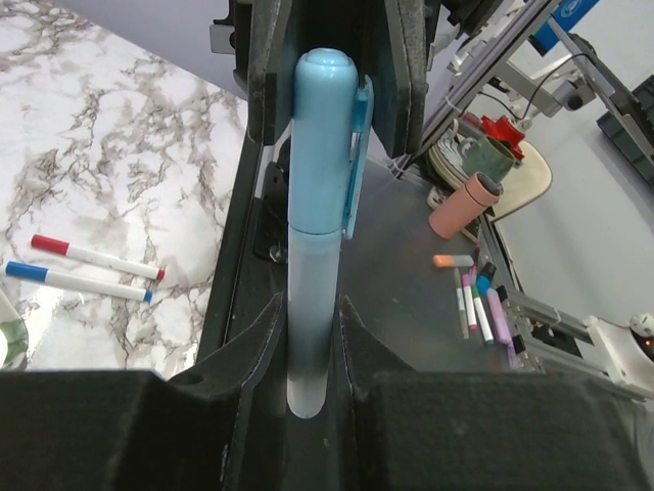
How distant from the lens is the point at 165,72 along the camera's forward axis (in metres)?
0.649

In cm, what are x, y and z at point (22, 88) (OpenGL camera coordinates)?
(-37.1, 19.6, -47.9)

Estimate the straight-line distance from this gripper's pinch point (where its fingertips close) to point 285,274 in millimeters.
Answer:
384

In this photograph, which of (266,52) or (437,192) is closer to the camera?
(266,52)

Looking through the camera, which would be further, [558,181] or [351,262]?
[558,181]

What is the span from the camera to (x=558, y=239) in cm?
247.4

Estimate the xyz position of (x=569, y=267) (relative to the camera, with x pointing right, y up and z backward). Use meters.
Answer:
(1.415, -0.101, -2.341)

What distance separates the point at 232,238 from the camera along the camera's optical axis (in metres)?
0.518

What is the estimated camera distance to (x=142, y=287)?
16.26 inches

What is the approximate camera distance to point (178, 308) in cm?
42.2

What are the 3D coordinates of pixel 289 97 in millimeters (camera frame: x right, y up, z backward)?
(-8, 31, -82)

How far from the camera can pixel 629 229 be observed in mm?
2121

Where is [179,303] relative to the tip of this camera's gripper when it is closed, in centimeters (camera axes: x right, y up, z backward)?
(-15.4, -3.8, -27.7)

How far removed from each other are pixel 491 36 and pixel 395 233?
389 millimetres

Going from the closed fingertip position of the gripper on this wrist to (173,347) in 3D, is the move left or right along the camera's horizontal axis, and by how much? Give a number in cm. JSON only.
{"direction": "left", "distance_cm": 14.9}

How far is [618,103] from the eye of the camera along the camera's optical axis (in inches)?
21.52

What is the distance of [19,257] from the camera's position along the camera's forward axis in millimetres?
366

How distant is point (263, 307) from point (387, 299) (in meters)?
0.212

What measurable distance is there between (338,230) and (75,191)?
0.437m

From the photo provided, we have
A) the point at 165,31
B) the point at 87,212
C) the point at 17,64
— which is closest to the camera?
the point at 87,212

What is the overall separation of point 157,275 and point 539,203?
2813 mm

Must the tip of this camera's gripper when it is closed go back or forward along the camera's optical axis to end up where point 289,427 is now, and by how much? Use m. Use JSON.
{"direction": "forward", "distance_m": 0.260}

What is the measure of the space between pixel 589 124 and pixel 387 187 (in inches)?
96.98

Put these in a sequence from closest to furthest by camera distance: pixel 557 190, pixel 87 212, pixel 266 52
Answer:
pixel 266 52, pixel 87 212, pixel 557 190

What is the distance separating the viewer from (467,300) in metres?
0.711

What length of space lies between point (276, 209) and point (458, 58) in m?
0.483

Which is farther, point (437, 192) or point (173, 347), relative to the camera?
point (437, 192)
